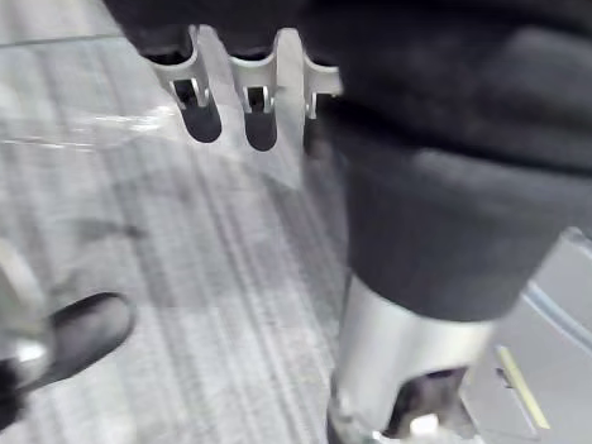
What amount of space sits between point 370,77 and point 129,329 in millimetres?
481

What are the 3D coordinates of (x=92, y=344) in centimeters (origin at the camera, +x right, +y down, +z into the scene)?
(-22.9, 13.9, 44.4)

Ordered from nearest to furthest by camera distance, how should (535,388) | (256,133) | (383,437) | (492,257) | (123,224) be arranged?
(492,257), (383,437), (256,133), (535,388), (123,224)

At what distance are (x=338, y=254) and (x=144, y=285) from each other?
0.26 m

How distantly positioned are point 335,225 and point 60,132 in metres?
0.39

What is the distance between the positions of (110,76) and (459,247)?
60.0cm

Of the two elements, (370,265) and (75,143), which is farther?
(75,143)

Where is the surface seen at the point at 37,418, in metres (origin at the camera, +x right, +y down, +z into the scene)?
(-0.276, 0.210, 0.422)

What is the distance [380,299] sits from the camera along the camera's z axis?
7.2cm

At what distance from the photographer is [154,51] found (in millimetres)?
116

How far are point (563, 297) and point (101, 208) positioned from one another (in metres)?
0.51

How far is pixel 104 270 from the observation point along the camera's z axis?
477 mm

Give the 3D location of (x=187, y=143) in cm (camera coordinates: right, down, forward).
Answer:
(-15.1, -11.0, 54.4)

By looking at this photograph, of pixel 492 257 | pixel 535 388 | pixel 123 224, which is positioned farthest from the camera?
pixel 123 224

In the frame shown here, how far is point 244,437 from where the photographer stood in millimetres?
456

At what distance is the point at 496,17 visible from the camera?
0.192 ft

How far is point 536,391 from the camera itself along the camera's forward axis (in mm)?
384

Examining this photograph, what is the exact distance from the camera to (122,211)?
1.640ft

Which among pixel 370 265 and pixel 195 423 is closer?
pixel 370 265

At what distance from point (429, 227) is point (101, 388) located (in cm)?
48.8

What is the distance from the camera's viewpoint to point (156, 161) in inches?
20.75

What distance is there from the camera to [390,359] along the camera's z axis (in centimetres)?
7.4
